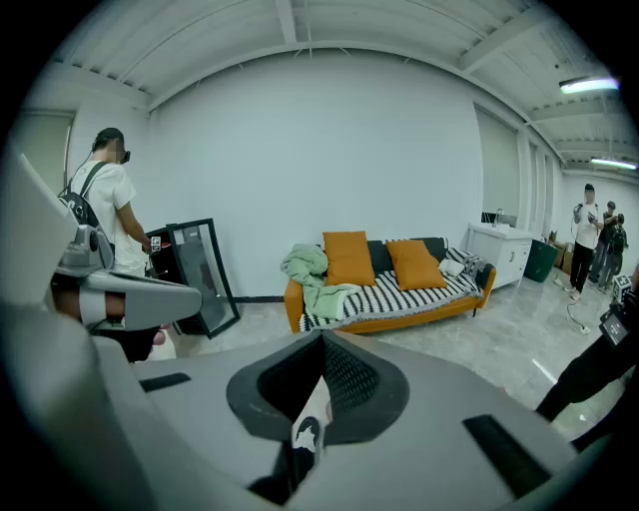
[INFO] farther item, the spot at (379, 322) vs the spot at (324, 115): The spot at (324, 115)
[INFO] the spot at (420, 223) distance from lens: 137.0 centimetres
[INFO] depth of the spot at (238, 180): 126.9 centimetres
